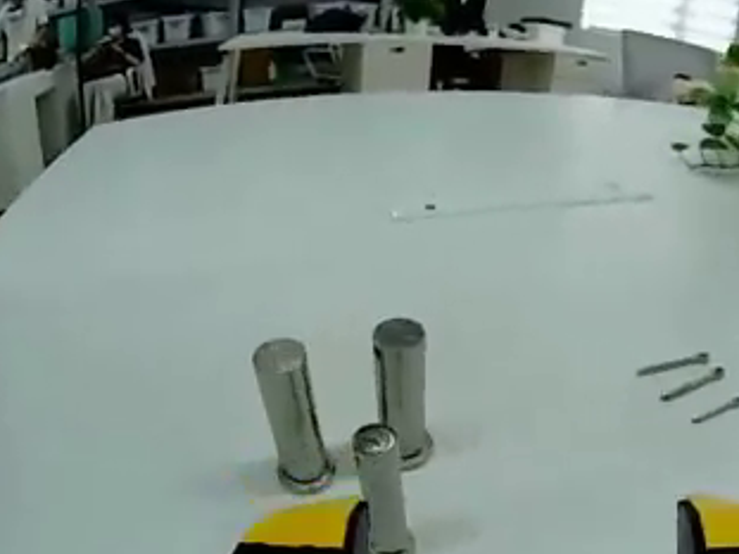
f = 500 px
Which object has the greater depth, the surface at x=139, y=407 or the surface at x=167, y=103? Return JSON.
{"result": "surface at x=167, y=103"}

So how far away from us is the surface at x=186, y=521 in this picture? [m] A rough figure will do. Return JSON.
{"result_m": 0.18}

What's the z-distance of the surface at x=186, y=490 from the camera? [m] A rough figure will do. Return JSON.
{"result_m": 0.20}

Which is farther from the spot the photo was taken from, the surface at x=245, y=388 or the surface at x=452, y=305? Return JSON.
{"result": "surface at x=452, y=305"}

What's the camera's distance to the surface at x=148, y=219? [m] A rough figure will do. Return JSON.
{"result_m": 0.44}

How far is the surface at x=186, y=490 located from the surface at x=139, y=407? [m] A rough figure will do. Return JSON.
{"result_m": 0.06}

